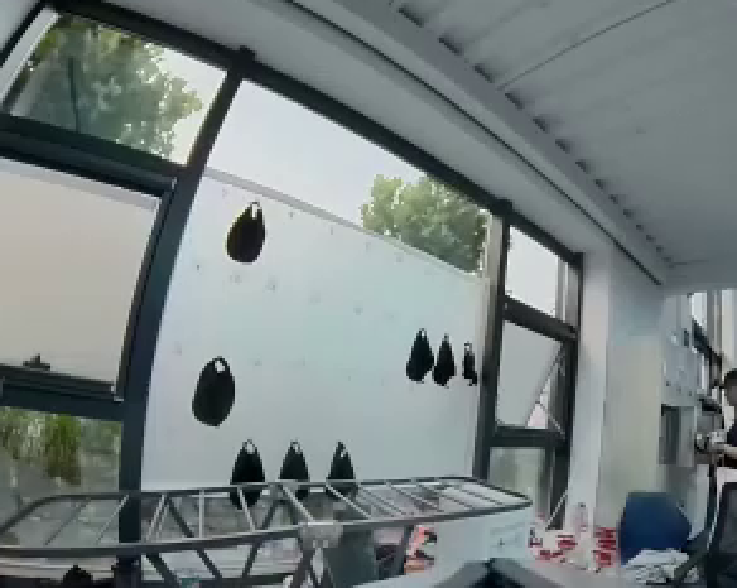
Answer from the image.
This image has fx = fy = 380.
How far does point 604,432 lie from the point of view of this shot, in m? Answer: About 2.168 m.
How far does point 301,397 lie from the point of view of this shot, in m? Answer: About 1.638 m.
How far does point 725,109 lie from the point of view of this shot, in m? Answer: About 1.413 m.
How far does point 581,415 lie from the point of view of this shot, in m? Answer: About 2.367 m.
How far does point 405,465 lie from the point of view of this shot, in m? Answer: About 1.809 m.
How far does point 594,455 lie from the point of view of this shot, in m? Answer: About 2.162 m.
